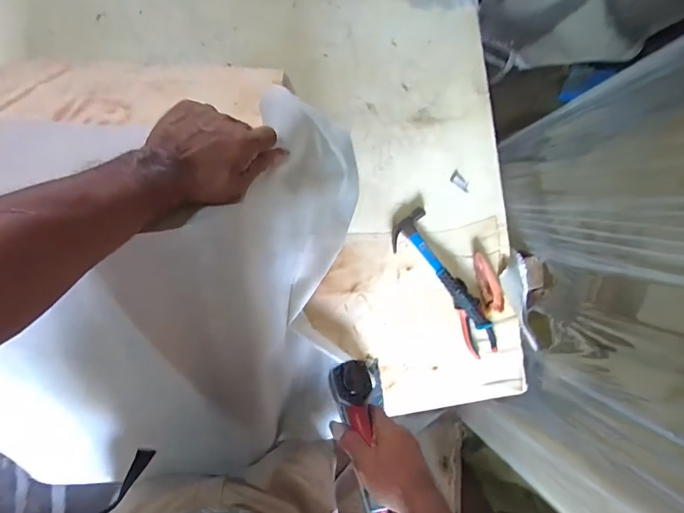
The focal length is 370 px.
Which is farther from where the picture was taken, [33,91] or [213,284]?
[33,91]

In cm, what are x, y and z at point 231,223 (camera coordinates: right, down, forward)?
(-11.5, -3.5, 39.0)

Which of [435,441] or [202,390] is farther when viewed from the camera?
[435,441]

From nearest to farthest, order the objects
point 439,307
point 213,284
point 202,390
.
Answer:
point 213,284 < point 202,390 < point 439,307

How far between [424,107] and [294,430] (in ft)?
2.301

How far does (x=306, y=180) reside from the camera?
1.515 ft

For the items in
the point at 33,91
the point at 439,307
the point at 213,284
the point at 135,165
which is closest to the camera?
the point at 135,165

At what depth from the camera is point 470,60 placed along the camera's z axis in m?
0.790

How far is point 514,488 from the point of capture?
1.226 meters

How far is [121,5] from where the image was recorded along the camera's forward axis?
73.5cm

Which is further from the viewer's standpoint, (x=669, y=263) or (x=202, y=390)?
(x=669, y=263)

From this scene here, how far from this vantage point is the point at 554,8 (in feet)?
3.579

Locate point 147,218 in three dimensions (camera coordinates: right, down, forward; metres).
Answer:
(-0.163, -0.032, 0.315)

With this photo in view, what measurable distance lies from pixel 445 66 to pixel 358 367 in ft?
2.163

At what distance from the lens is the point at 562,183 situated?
0.712 metres

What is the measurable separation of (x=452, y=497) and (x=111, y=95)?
142.2cm

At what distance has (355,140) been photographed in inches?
30.16

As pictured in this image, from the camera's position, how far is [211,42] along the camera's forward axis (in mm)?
744

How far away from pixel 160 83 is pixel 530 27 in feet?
3.638

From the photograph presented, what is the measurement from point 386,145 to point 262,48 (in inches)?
12.69

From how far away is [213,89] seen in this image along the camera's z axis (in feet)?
2.004

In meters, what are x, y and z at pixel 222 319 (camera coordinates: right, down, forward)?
(-0.145, 0.077, 0.455)

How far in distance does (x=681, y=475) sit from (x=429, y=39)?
0.845 meters
